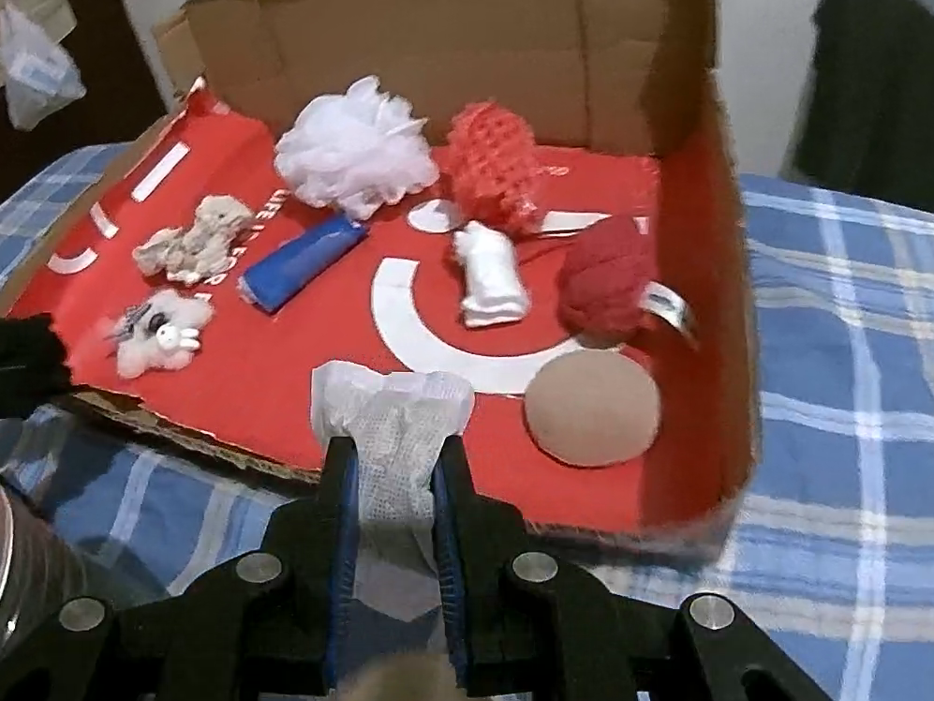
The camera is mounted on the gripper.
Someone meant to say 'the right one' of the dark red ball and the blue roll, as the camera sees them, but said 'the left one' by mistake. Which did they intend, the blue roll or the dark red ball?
the dark red ball

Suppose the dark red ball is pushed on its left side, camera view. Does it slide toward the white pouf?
no

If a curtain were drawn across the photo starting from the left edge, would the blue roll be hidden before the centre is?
yes

